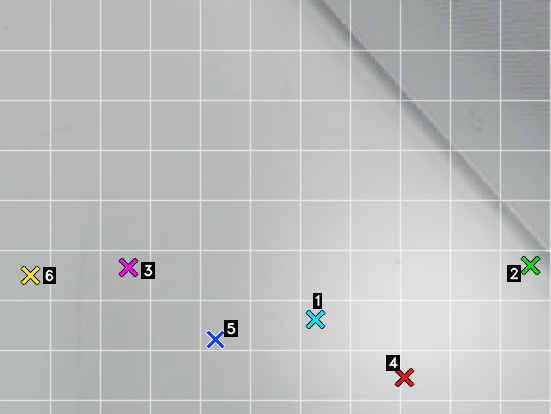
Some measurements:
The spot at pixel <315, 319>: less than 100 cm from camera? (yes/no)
yes

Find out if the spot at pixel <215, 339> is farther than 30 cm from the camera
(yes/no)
yes

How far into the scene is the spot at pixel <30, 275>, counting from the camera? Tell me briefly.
Estimated at 41.5 cm.

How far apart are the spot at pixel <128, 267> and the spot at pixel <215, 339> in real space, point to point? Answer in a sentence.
My estimate is 5.0 cm.

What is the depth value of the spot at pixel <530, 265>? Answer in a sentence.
I'd estimate 43.5 cm.

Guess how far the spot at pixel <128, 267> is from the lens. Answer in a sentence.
It's roughly 42.0 cm from the lens.

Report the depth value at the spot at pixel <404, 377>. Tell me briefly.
Looks like 40.1 cm.

